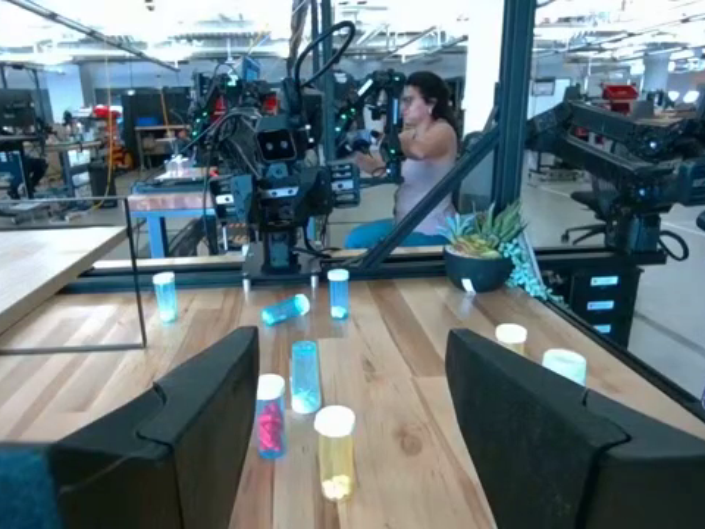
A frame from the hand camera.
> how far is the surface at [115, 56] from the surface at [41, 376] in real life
approximately 174.6 in
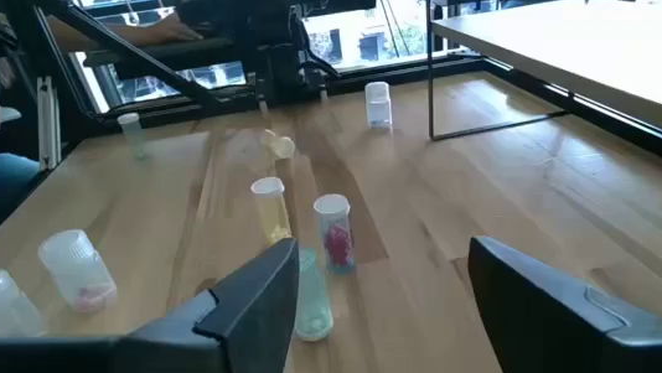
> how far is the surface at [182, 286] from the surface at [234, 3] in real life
approximately 14.1 in
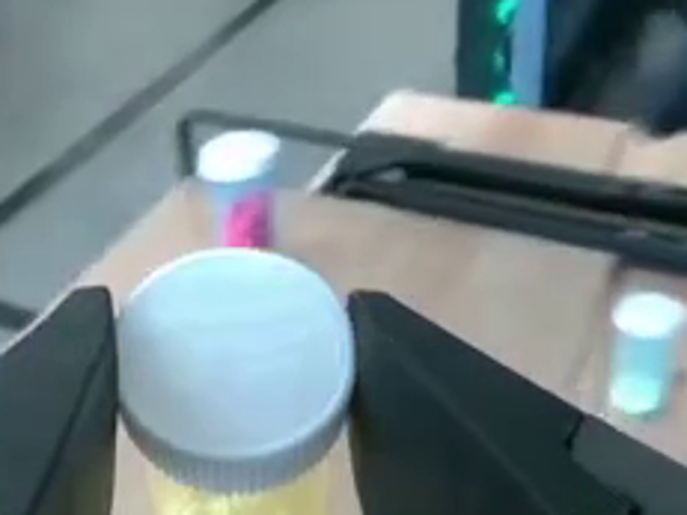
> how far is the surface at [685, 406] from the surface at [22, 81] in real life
approximately 106.5 in
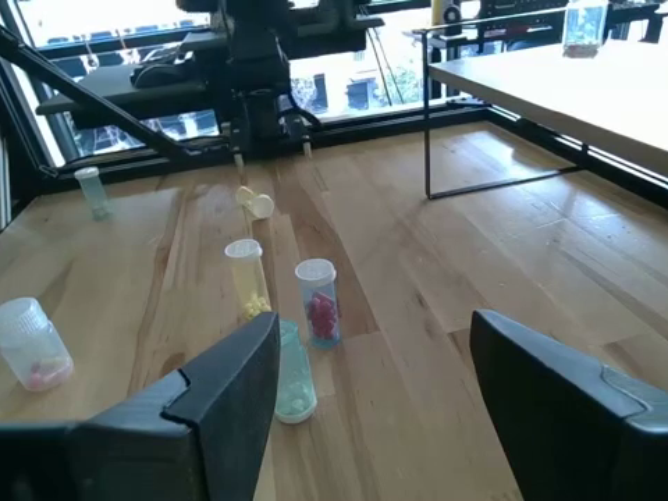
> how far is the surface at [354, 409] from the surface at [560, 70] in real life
approximately 12.5 in
